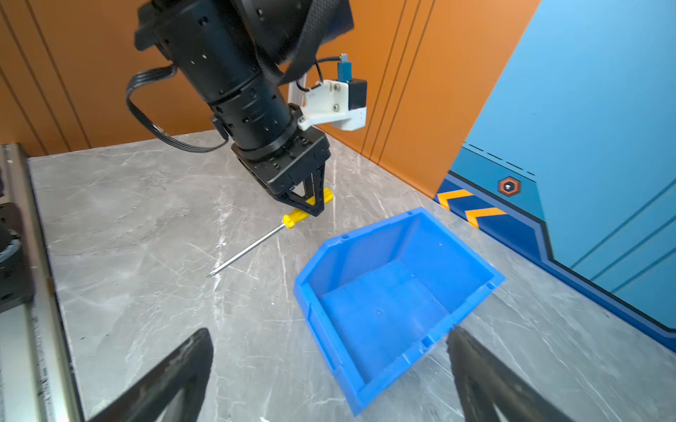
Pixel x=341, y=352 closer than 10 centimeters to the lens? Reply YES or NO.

NO.

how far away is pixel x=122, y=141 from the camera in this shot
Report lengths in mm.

633 millimeters.

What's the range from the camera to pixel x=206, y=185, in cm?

50.9 centimeters.

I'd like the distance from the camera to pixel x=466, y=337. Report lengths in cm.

8.4 centimeters.

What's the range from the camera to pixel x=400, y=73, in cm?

64.5 centimeters.

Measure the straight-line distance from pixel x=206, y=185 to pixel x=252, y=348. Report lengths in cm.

34.1 centimeters.

